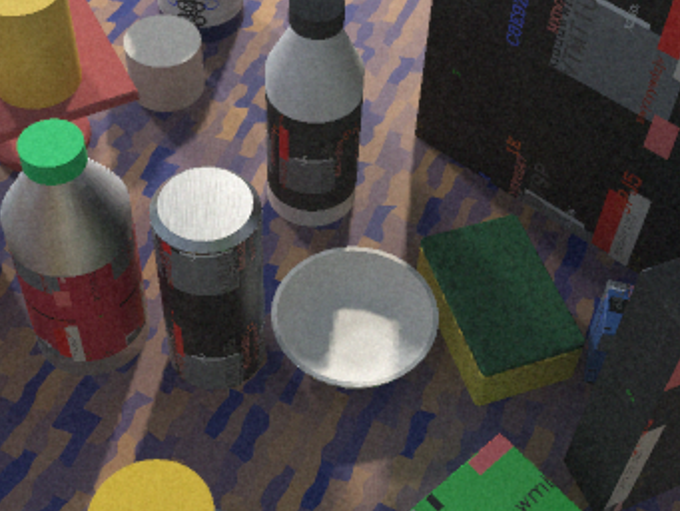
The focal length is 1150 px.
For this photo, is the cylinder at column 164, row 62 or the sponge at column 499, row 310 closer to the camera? sponge
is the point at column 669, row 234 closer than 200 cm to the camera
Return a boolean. true
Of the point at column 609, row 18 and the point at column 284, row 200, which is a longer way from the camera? point at column 284, row 200
